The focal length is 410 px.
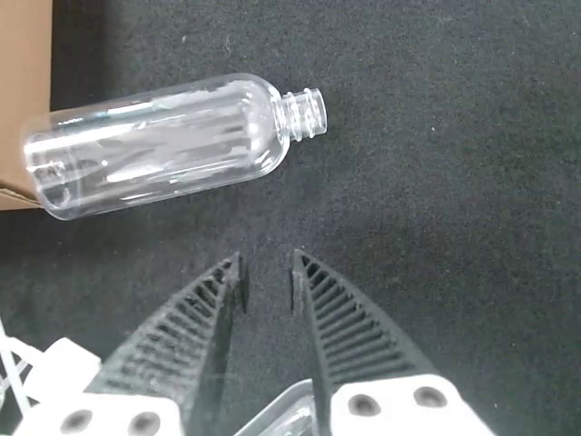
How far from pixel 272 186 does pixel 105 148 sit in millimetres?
71

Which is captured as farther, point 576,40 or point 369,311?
point 576,40

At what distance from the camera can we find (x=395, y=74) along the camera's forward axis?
0.198 meters

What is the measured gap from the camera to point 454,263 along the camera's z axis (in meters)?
0.180

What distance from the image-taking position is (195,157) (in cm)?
15.4

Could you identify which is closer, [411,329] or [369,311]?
[369,311]

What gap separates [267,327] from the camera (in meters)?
0.174

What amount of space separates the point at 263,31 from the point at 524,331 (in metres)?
0.181

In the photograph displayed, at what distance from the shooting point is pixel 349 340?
0.094 meters

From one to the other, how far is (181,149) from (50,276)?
0.280 ft

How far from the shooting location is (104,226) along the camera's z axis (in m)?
0.183

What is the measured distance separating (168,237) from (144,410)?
0.371 feet

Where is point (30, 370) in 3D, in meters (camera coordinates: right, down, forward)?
(-0.101, 0.062, 0.163)

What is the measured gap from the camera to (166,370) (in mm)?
87

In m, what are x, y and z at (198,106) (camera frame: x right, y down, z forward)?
(-0.032, -0.039, 0.152)

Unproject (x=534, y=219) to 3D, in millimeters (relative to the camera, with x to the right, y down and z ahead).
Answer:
(111, 3, 184)

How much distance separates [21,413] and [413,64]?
0.230 meters

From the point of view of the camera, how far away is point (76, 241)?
182 millimetres

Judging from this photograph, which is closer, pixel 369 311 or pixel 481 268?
pixel 369 311

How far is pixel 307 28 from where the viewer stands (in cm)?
20.2

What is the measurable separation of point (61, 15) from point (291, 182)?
0.141m
